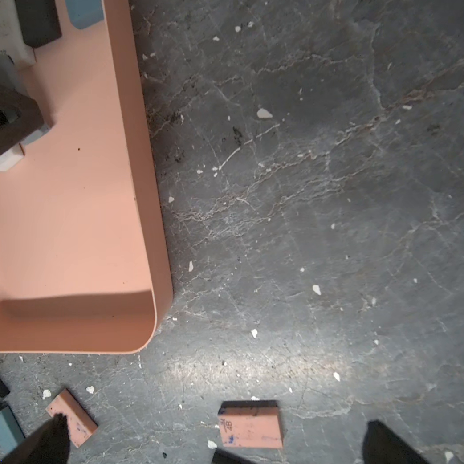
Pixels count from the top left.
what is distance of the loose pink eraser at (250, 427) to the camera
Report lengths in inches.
8.4
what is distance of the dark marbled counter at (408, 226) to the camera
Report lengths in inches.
6.8
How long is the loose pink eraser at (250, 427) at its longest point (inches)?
1.8
